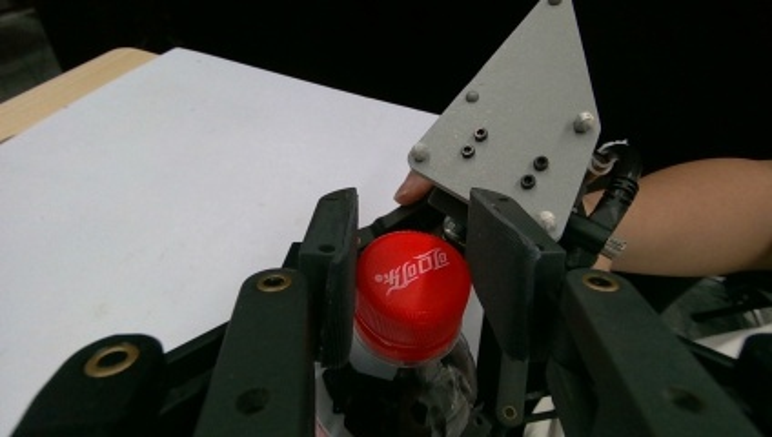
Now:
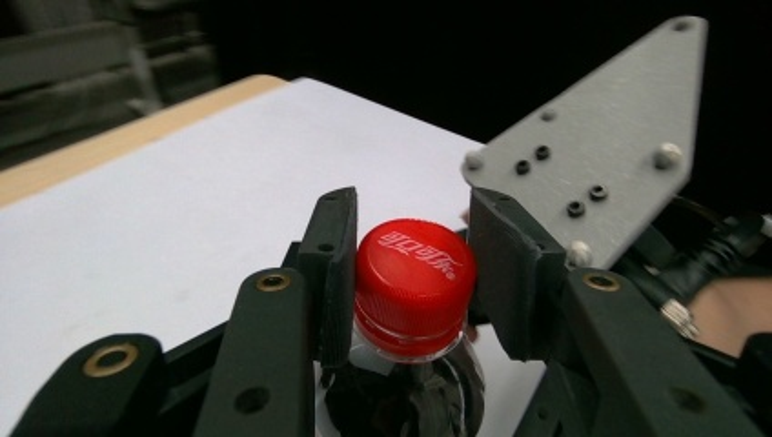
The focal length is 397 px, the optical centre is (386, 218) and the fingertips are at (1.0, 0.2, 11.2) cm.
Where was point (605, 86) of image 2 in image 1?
[511, 63]
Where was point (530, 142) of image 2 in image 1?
[466, 126]
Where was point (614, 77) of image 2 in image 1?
[516, 53]
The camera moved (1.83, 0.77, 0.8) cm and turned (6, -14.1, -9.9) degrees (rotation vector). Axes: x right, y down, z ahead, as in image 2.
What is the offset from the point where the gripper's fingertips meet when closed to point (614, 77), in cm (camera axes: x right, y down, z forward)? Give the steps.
In image 1: (516, 53)
Lens distortion: small
Without the rotation = (516, 53) rotated by (-6, 14.1, 9.9) degrees = (655, 118)
Shift in x = 655 - 614 = 41 px
Pixels from centre = 655 - 386 = 269 px
Depth = (focal length * move right - pixels from centre * move ahead) / shift = (397 * 1.83 - 269 * 0.8) / 41 = (726.51 - 215.2) / 41 = 511.31 / 41 = 12.5 cm
Right of the camera = (x - centre x) * depth / focal length = (614 - 386) * 12.5 / 397 = 7.2 cm
Down from the camera = (y - centre y) * depth / focal length = (77 - 218) * 12.5 / 397 = -4.4 cm
Offset = (right, down, depth) - fingertips = (7.2, -4.4, 12.5) - (1.0, 0.2, 11.2) = (6.2, -4.6, 1.3) cm
Between the fingers? no
